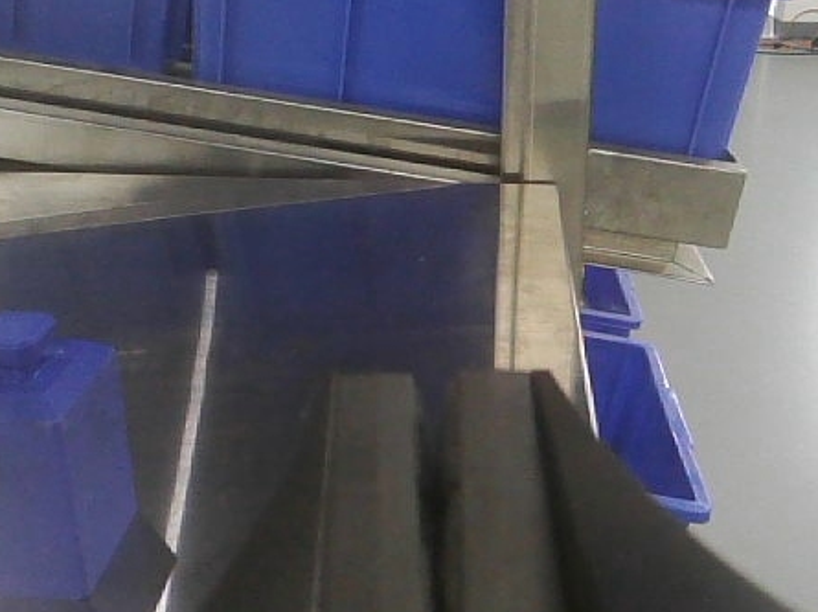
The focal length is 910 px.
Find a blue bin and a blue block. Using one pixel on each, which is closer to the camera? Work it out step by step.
Blue bin: pixel (638, 408), depth ≈ 122.3 cm
Blue block: pixel (24, 442), depth ≈ 27.6 cm
Comparison: 27.6 < 122.3
Closer: blue block
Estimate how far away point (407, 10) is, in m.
0.718
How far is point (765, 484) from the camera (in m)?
1.492
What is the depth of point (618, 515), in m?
0.085
